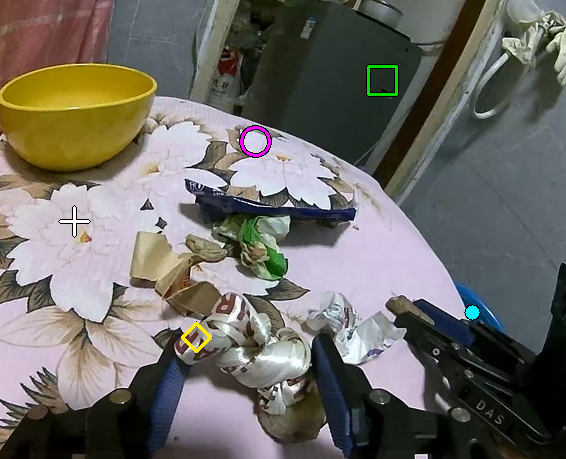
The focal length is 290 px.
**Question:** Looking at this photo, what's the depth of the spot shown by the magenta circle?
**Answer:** 27.2 cm

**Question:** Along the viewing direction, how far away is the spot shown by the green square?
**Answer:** 106.2 cm

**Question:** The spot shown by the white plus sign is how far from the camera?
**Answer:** 14.9 cm

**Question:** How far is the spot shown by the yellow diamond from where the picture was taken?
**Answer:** 9.2 cm

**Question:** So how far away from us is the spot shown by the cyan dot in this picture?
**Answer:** 47.6 cm

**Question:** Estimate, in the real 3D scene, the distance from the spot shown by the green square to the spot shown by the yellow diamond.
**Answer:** 126.3 cm

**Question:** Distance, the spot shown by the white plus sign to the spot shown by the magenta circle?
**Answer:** 17.9 cm

